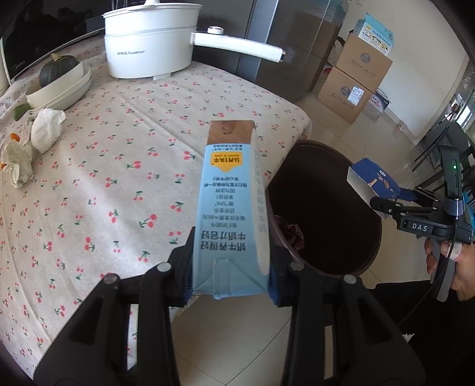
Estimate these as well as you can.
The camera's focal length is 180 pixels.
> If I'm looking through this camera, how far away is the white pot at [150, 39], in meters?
approximately 0.239 m
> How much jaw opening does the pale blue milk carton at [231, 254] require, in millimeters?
approximately 38 mm
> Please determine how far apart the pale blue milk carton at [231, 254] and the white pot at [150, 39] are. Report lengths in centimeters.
approximately 38.0 cm
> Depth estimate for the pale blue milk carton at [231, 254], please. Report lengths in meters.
approximately 0.085 m
